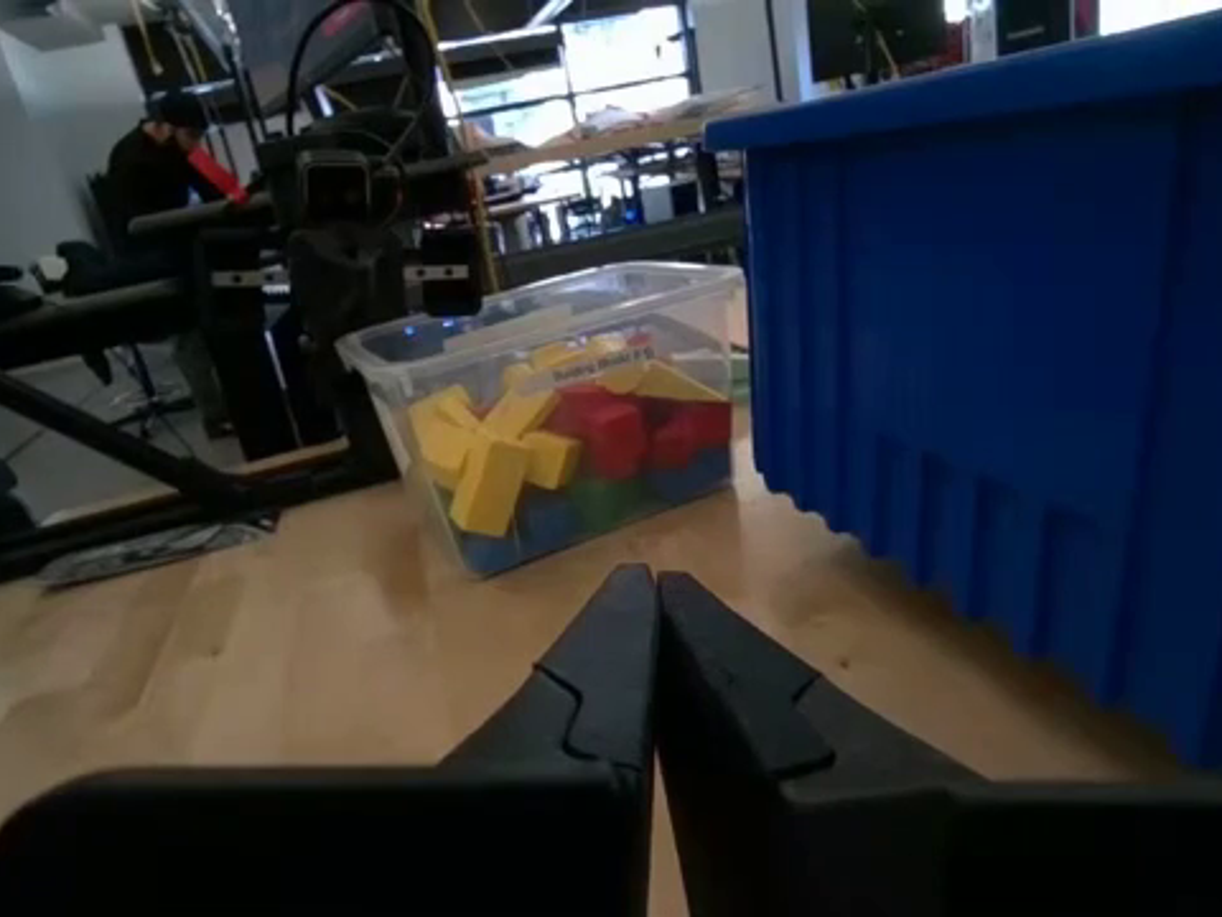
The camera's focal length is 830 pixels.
the red block at (612, 421) depth estimate (centimetres) = 56.0
required jaw opening for the red block at (612, 421) (centimetres) = 4.4
camera depth of the yellow brick at (663, 383) (centimetres) = 57.0
true distance the yellow wedge-shaped block at (518, 416) to the yellow brick at (663, 383) (centimetres) = 10.7
